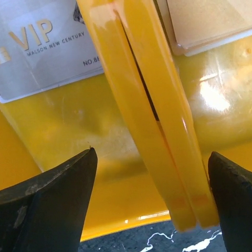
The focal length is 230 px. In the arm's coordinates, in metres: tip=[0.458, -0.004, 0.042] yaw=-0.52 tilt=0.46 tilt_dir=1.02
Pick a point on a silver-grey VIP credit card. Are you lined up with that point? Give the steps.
Silver-grey VIP credit card: at (35, 47)
Where the gripper would land: (150, 140)
Error right in the picture ≈ -0.071 m
Error up in the picture ≈ 0.067 m
Picture right, in the arm's axes = (cos(yaw), sin(yaw)) = (cos(-0.52), sin(-0.52)) = (0.868, -0.497)
Picture up, in the arm's axes = (-sin(yaw), cos(yaw)) = (0.497, 0.868)
Move = error right * picture right + error up * picture up = -0.071 * (0.868, -0.497) + 0.067 * (0.497, 0.868) = (-0.028, 0.093) m
Goal = tip + move = (0.458, -0.004) + (-0.028, 0.093) = (0.430, 0.089) m
Distance to move = sqrt((-0.028)^2 + 0.093^2) = 0.097 m
Lined up (within 0.02 m)? 0.097 >= 0.02, so no
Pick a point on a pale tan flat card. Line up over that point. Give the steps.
Pale tan flat card: at (244, 23)
Where the gripper would land: (150, 140)
Error right in the picture ≈ 0.056 m
Error up in the picture ≈ 0.079 m
Picture right, in the arm's axes = (cos(yaw), sin(yaw)) = (cos(-0.52), sin(-0.52)) = (0.868, -0.497)
Picture up, in the arm's axes = (-sin(yaw), cos(yaw)) = (0.497, 0.868)
Move = error right * picture right + error up * picture up = 0.056 * (0.868, -0.497) + 0.079 * (0.497, 0.868) = (0.088, 0.041) m
Goal = tip + move = (0.458, -0.004) + (0.088, 0.041) = (0.546, 0.037) m
Distance to move = sqrt(0.088^2 + 0.041^2) = 0.097 m
Lined up to begin with (within 0.02 m)? 0.097 >= 0.02, so no
